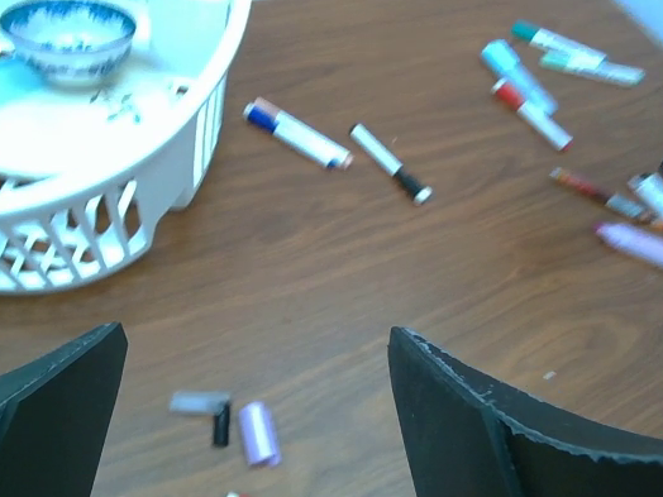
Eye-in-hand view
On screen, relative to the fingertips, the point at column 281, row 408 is lower.
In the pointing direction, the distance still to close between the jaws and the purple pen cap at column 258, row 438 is 55 mm.
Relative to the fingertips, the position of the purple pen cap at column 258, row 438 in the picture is lower.
